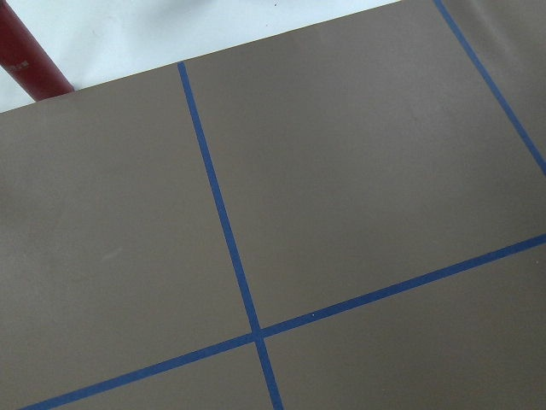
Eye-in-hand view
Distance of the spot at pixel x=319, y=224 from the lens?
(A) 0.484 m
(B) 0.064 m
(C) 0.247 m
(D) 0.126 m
A
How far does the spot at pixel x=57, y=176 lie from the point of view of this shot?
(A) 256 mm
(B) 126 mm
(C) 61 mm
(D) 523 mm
D
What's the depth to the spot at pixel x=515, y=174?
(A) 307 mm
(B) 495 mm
B
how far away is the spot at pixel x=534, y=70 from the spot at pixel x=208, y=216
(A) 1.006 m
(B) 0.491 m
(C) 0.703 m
B
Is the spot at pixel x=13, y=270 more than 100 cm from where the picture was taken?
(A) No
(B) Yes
A
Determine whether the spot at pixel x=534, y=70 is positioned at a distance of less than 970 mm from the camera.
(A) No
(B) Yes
B
